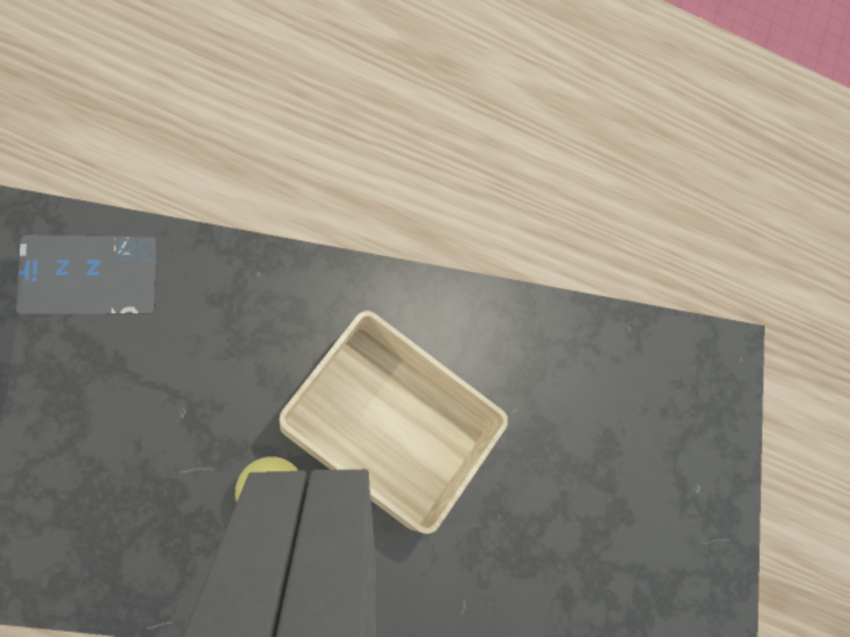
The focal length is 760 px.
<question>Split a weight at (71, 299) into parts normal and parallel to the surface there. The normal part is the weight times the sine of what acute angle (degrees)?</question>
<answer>90</answer>
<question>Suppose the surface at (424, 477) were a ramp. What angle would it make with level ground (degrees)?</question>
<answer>0</answer>
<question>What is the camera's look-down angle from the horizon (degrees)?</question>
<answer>74</answer>
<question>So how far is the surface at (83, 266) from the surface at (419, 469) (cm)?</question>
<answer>26.4</answer>
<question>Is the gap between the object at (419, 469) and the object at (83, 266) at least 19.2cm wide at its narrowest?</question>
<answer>no</answer>
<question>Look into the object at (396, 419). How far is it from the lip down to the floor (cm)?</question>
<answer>4.5</answer>
